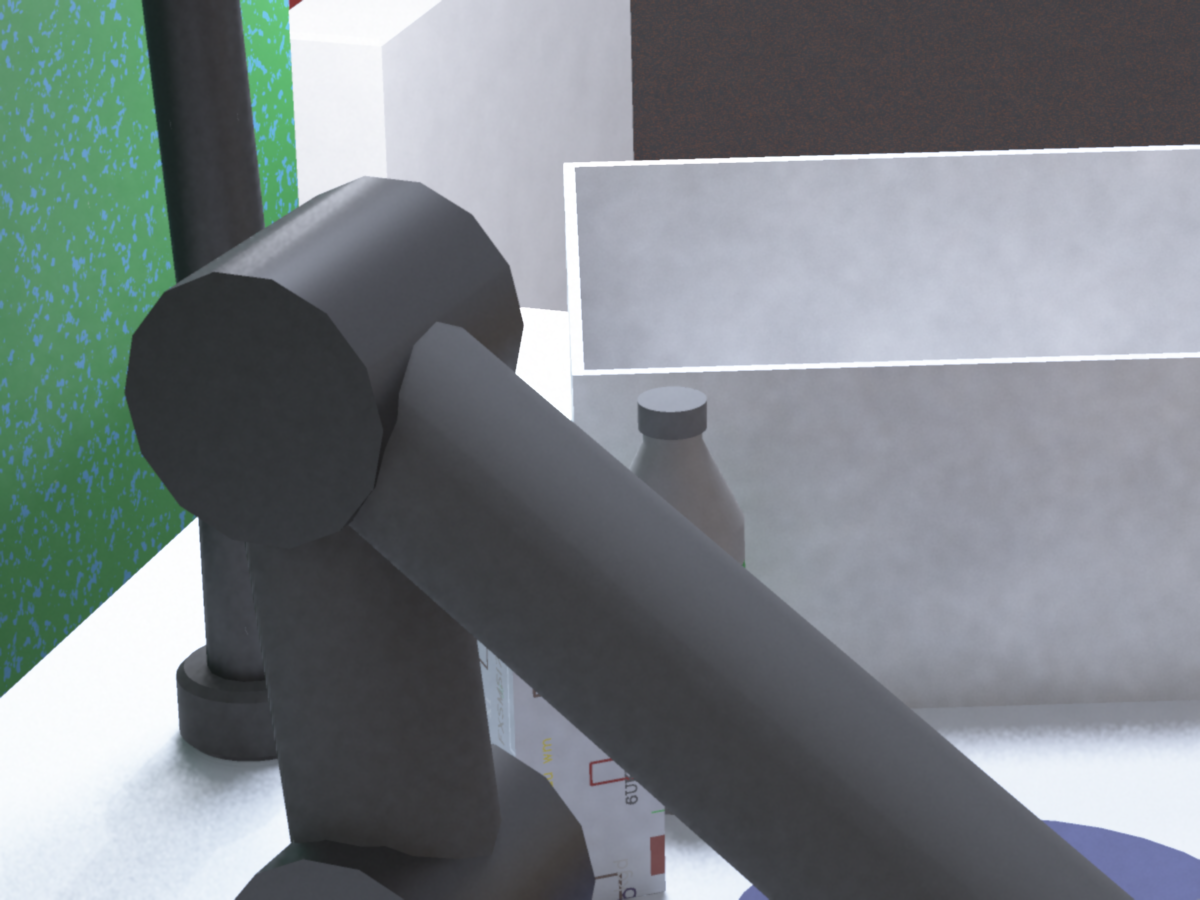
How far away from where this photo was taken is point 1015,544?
79.17 inches

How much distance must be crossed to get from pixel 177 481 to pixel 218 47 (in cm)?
39.8

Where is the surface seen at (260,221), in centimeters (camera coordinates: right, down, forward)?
(-14.8, -10.0, 192.9)

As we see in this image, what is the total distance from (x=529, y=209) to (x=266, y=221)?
3.206 feet

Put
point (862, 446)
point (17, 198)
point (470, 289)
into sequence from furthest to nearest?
1. point (17, 198)
2. point (862, 446)
3. point (470, 289)

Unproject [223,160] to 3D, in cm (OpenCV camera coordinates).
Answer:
(-16.2, -12.5, 190.2)

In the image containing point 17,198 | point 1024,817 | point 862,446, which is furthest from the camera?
point 17,198

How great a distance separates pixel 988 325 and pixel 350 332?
0.855 metres

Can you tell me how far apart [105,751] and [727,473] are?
1.023 feet

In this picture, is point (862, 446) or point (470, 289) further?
point (862, 446)

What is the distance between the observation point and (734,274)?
2273 millimetres

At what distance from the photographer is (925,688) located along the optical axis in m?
2.037

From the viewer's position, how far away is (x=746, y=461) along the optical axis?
1.993m

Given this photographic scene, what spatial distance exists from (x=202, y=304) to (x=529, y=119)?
200.3 cm

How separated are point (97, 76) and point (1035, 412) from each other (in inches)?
23.16

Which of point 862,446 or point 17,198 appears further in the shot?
point 17,198

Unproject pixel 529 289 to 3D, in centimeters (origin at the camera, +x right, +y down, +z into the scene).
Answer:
(-5.6, -12.8, 352.9)

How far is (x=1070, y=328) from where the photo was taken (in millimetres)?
2287

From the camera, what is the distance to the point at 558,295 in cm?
359.8

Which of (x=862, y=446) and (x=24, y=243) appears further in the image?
(x=24, y=243)

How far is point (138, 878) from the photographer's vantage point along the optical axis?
6.240 ft

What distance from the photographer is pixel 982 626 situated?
2.026 meters

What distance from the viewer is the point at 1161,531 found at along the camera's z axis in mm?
2010
